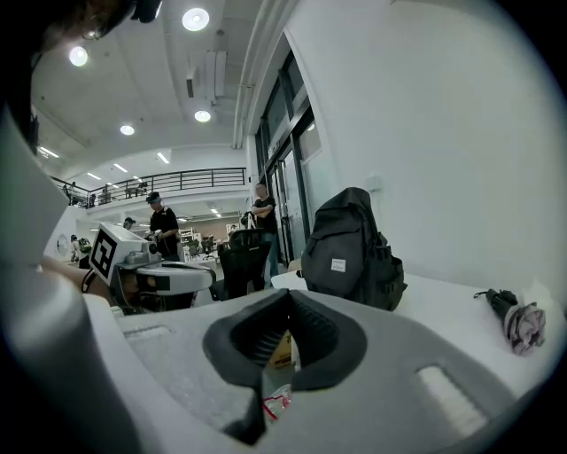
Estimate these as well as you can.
Identify whichever of the spot at (283, 228) and the spot at (171, 193) lies farther from the camera. the spot at (171, 193)
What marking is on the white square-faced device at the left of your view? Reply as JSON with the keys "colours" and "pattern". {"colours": ["black", "white"], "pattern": "blocky square marker, like a fiducial tag"}
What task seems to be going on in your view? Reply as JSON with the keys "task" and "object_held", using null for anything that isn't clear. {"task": null, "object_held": null}
The spot at (198, 218) further away than the black backpack near (349, 248)? yep
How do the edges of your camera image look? The corners are dark and the view is curved, as with a wide fisheye lens.
